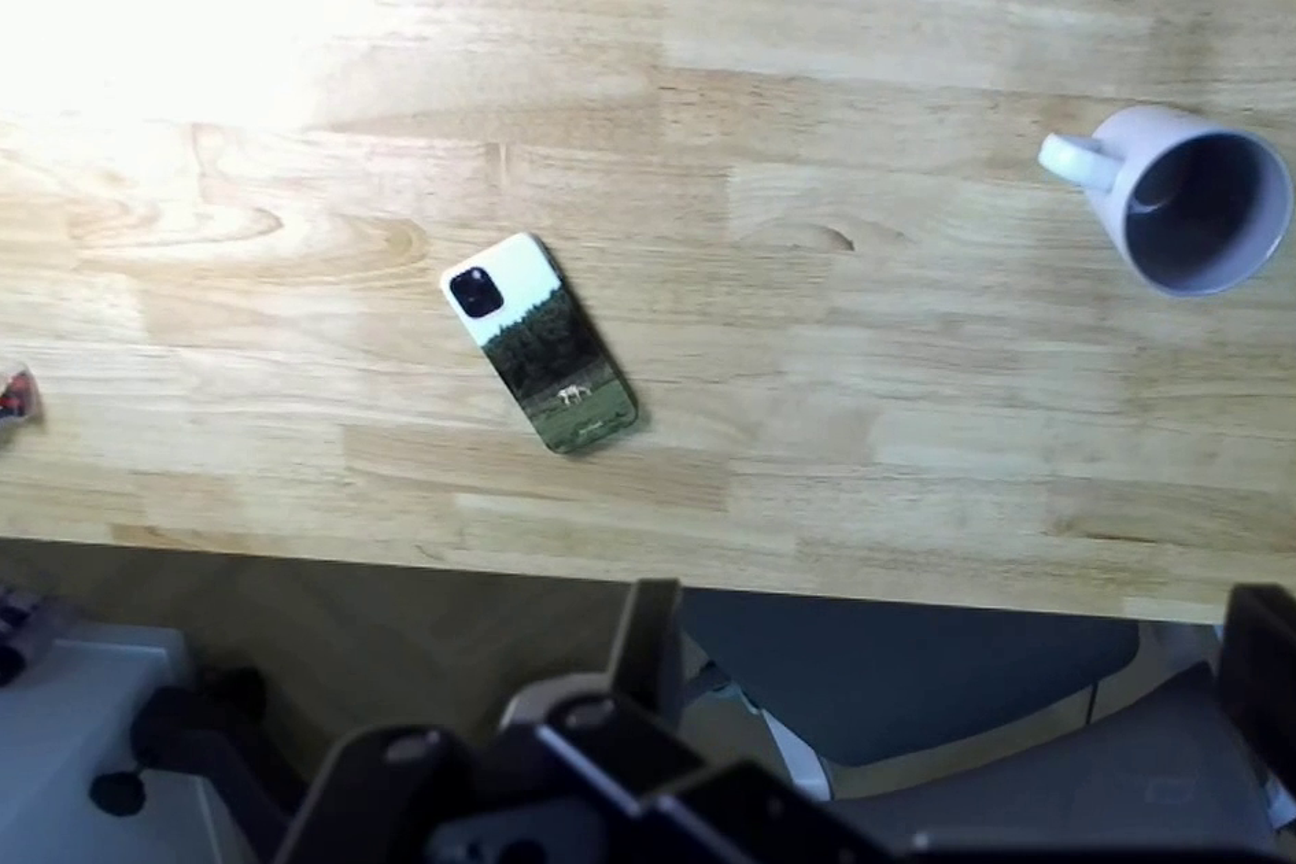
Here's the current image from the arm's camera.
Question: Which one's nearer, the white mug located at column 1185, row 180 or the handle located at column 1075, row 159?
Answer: handle

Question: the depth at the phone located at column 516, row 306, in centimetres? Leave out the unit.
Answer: 66.8

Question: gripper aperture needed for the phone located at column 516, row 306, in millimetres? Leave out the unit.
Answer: 73

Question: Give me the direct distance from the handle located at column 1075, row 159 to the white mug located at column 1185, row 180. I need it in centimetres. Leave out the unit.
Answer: 13.2

